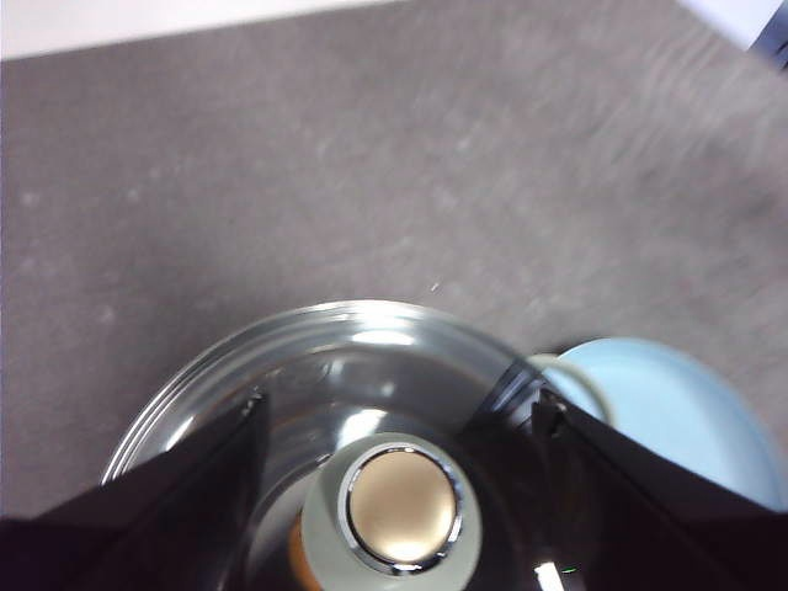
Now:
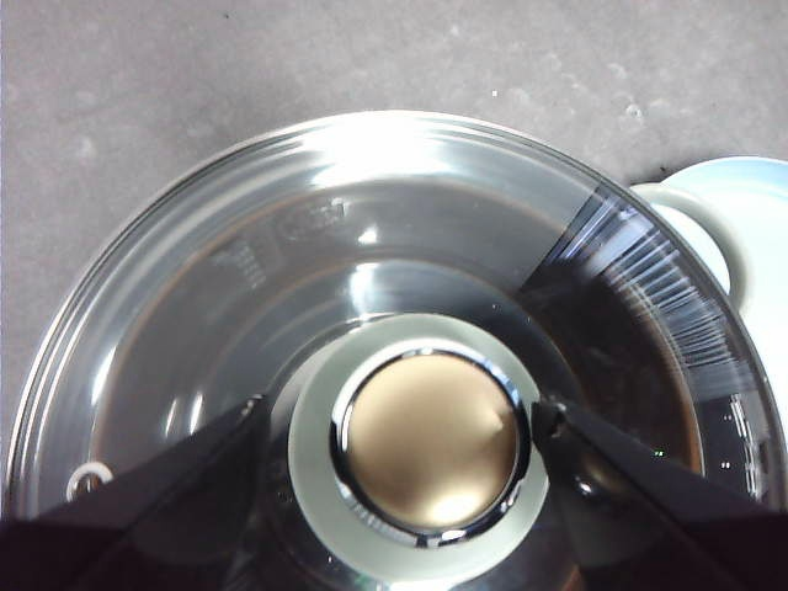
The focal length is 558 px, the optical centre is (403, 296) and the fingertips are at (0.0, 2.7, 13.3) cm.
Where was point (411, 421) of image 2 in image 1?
[391, 491]
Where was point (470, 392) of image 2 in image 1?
[428, 477]
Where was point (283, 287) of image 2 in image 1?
[283, 422]
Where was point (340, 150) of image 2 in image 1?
[332, 326]
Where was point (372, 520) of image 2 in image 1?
[363, 555]
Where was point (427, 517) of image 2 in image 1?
[398, 554]
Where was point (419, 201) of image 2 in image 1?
[385, 363]
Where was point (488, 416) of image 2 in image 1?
[439, 495]
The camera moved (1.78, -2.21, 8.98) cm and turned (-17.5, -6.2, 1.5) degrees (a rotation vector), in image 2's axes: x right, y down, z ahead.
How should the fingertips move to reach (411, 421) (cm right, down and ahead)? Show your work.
In image 1: (391, 491)
Lens distortion: small
Corrected for the turn = (391, 491) rotated by (17.5, 6.2, -1.5) degrees = (454, 313)
Parallax in y = 313 - 421 = -108 px
Pixels from centre = 313 - 296 = 17 px
Depth = (focal length * move down - pixels from centre * move ahead) / parallax = (558 * (-2.21) - 17 * 8.98) / (-108) = (-1233.18 - 152.66) / (-108) = -1385.84 / (-108) = 12.8 cm
Right of the camera = (x - centre x) * depth / focal length = (411 - 403) * 12.8 / 558 = 0.2 cm
Down from the camera = (y - centre y) * depth / focal length = (421 - 296) * 12.8 / 558 = 2.9 cm
From the fingertips = (right, down, depth) - fingertips = (0.2, 2.9, 12.8) - (0.0, 2.7, 13.3) = (0.2, 0.2, -0.5) cm
Between the fingers? yes
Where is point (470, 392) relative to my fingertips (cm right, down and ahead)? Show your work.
In image 1: (428, 477)
Lens distortion: small
Corrected for the turn = (428, 477) rotated by (17.5, 6.2, -1.5) degrees = (489, 300)
Parallax in y = 300 - 392 = -92 px
Pixels from centre = 300 - 296 = 4 px
Depth = (focal length * move down - pixels from centre * move ahead) / parallax = (558 * (-2.21) - 4 * 8.98) / (-92) = (-1233.18 - 35.92) / (-92) = -1269.1 / (-92) = 13.8 cm
Right of the camera = (x - centre x) * depth / focal length = (470 - 403) * 13.8 / 558 = 1.7 cm
Down from the camera = (y - centre y) * depth / focal length = (392 - 296) * 13.8 / 558 = 2.4 cm
From the fingertips = (right, down, depth) - fingertips = (1.7, 2.4, 13.8) - (0.0, 2.7, 13.3) = (1.7, -0.3, 0.5) cm
Between the fingers? maybe
